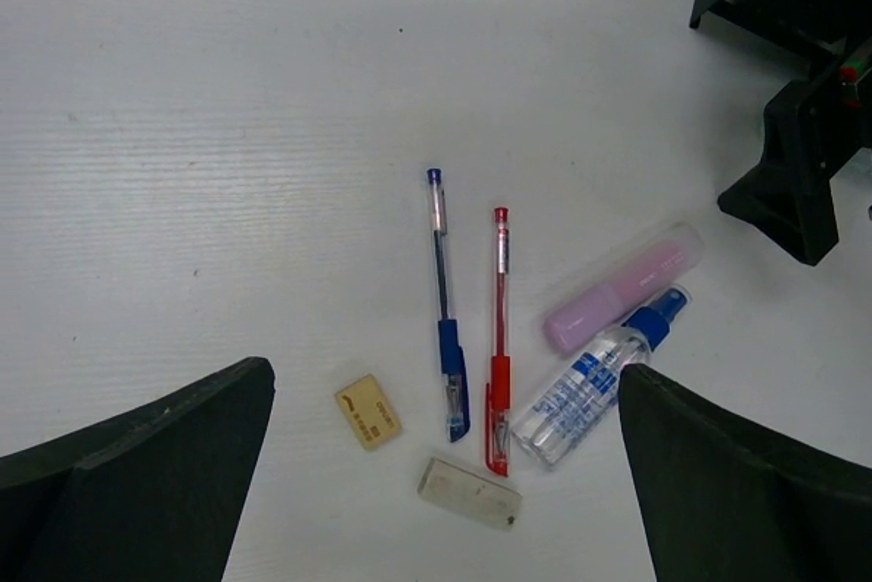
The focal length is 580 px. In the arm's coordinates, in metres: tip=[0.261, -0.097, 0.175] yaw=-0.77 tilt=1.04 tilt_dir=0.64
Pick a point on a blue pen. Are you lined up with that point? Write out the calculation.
Blue pen: pixel (450, 352)
Spot straight below the gripper: (373, 377)
Gap right in the image ≈ 0.041 m
Gap up in the image ≈ 0.014 m
Image right, in the arm's axes = (cos(yaw), sin(yaw)) = (cos(-0.77), sin(-0.77)) = (0.718, -0.696)
Image up, in the arm's axes = (-sin(yaw), cos(yaw)) = (0.696, 0.718)
Move = gap right × image right + gap up × image up = 0.041 × (0.718, -0.696) + 0.014 × (0.696, 0.718) = (0.039, -0.018) m
New position = tip + move = (0.261, -0.097) + (0.039, -0.018) = (0.300, -0.115) m
Distance to move = √(0.039² + (-0.018)²) = 0.043 m
Lined up (within 0.02 m)? 0.043 ≥ 0.02, so no
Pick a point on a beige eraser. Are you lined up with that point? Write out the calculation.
Beige eraser: pixel (362, 400)
Spot straight below the gripper: (373, 377)
Gap right in the image ≈ -0.005 m
Gap up in the image ≈ -0.012 m
Image right, in the arm's axes = (cos(yaw), sin(yaw)) = (cos(-0.77), sin(-0.77)) = (0.718, -0.696)
Image up, in the arm's axes = (-sin(yaw), cos(yaw)) = (0.696, 0.718)
Move = gap right × image right + gap up × image up = -0.005 × (0.718, -0.696) + (-0.012) × (0.696, 0.718) = (-0.012, -0.005) m
New position = tip + move = (0.261, -0.097) + (-0.012, -0.005) = (0.249, -0.102) m
Distance to move = √((-0.012)² + (-0.005)²) = 0.013 m
Lined up (within 0.02 m)? 0.013 < 0.02, so yes
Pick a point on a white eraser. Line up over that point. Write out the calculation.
White eraser: pixel (455, 488)
Spot straight below the gripper: (373, 377)
Gap right in the image ≈ 0.044 m
Gap up in the image ≈ -0.057 m
Image right, in the arm's axes = (cos(yaw), sin(yaw)) = (cos(-0.77), sin(-0.77)) = (0.718, -0.696)
Image up, in the arm's axes = (-sin(yaw), cos(yaw)) = (0.696, 0.718)
Move = gap right × image right + gap up × image up = 0.044 × (0.718, -0.696) + (-0.057) × (0.696, 0.718) = (-0.008, -0.072) m
New position = tip + move = (0.261, -0.097) + (-0.008, -0.072) = (0.253, -0.169) m
Distance to move = √((-0.008)² + (-0.072)²) = 0.072 m
Lined up before moving (within 0.02 m)? 0.072 ≥ 0.02, so no
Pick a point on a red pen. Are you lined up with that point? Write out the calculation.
Red pen: pixel (500, 384)
Spot straight below the gripper: (373, 377)
Gap right in the image ≈ 0.069 m
Gap up in the image ≈ -0.002 m
Image right, in the arm's axes = (cos(yaw), sin(yaw)) = (cos(-0.77), sin(-0.77)) = (0.718, -0.696)
Image up, in the arm's axes = (-sin(yaw), cos(yaw)) = (0.696, 0.718)
Move = gap right × image right + gap up × image up = 0.069 × (0.718, -0.696) + (-0.002) × (0.696, 0.718) = (0.048, -0.049) m
New position = tip + move = (0.261, -0.097) + (0.048, -0.049) = (0.309, -0.146) m
Distance to move = √(0.048² + (-0.049)²) = 0.069 m
Lined up (within 0.02 m)? 0.069 ≥ 0.02, so no
